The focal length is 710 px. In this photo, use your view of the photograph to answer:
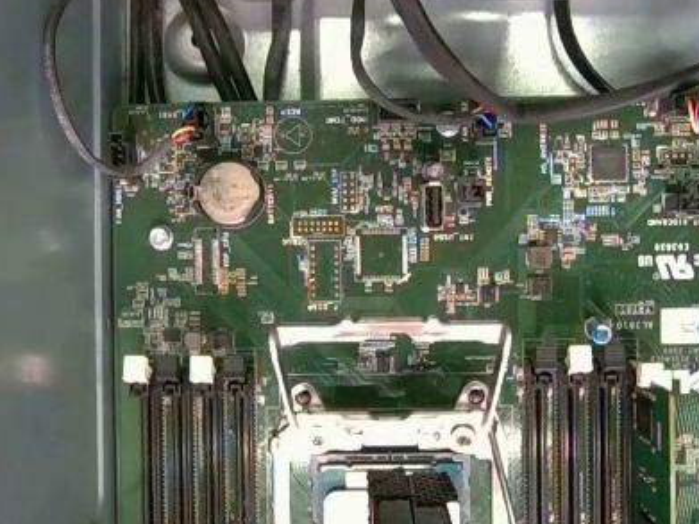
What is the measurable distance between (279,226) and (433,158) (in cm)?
5.5

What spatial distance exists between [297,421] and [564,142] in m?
0.123

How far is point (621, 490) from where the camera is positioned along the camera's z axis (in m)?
0.226

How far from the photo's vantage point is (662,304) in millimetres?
227

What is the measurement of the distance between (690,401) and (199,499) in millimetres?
163

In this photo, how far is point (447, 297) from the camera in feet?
0.755

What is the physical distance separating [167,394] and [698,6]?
8.61 inches

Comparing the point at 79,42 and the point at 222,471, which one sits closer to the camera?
the point at 79,42

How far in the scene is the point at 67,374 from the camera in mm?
210

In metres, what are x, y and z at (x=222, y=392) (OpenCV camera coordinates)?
(-0.040, 0.041, 0.228)

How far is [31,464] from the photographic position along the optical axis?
18.9cm

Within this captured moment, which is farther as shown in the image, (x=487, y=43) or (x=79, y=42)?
(x=487, y=43)

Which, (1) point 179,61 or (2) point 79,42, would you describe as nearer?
(2) point 79,42

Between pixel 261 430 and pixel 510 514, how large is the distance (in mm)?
85

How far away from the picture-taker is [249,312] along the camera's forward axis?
9.19 inches

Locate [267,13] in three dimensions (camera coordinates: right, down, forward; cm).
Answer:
(-2.9, -8.8, 24.6)

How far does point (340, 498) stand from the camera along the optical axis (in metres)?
0.226

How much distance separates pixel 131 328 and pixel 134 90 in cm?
8.1

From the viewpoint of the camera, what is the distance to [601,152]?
0.738 ft

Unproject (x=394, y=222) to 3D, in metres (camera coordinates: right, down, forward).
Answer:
(0.015, -0.013, 0.230)

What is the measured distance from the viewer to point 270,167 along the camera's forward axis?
23.1 cm
